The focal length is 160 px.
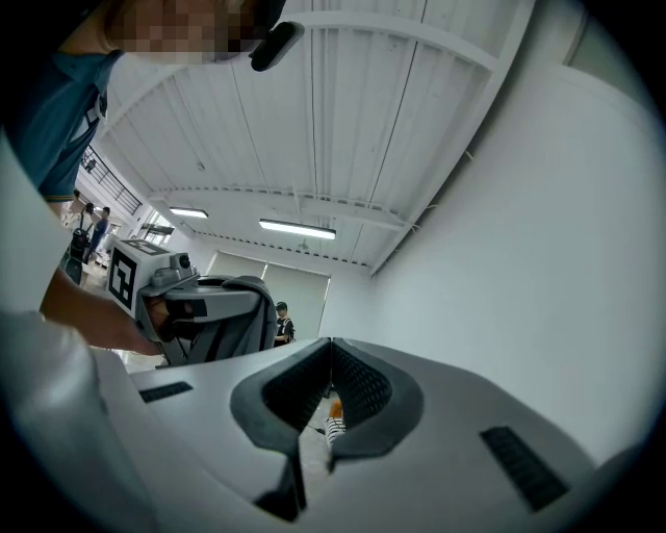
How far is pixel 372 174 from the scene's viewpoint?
57.90 inches

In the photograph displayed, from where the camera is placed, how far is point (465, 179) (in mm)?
957

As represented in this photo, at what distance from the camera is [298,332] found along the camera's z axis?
124.03 inches

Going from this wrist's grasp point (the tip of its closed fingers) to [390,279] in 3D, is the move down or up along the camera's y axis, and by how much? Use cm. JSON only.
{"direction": "down", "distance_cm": 18.9}

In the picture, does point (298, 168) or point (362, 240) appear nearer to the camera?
point (298, 168)

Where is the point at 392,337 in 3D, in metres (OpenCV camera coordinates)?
(0.773, 0.973, 1.917)

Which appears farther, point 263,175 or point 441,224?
point 263,175

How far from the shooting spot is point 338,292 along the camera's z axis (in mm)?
3390

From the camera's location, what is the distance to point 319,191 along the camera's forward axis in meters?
1.809

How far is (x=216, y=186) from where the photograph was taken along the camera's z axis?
1.927 m

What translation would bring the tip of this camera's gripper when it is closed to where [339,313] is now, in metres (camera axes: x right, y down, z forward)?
(0.112, 0.978, 3.108)

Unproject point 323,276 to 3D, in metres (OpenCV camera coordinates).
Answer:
(-0.269, 0.267, 3.605)

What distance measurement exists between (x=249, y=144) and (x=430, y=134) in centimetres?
173.5

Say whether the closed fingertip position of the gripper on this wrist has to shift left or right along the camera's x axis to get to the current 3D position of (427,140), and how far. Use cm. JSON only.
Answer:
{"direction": "right", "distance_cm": 77.8}

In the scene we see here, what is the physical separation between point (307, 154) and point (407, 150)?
0.955m

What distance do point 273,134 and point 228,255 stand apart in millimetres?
3528

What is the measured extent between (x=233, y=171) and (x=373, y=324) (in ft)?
11.123

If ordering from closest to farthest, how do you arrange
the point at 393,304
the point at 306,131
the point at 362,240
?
the point at 306,131 < the point at 393,304 < the point at 362,240

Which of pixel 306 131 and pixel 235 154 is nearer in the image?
pixel 306 131

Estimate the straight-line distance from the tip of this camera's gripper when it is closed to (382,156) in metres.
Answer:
1.635

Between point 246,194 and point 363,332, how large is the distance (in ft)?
10.529

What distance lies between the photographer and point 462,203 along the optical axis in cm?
100.5

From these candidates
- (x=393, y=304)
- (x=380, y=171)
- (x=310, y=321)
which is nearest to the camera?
(x=380, y=171)

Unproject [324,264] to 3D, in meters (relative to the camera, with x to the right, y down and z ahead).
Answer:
(-0.243, 0.003, 3.571)

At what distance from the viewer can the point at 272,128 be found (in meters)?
1.145

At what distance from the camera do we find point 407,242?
2.076 metres

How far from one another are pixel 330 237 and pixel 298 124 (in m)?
1.368
